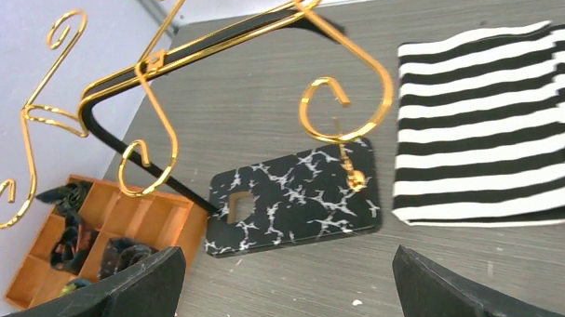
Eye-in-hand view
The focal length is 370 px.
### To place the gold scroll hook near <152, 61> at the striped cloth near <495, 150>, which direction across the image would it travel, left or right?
right

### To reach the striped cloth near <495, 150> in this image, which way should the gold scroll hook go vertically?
down

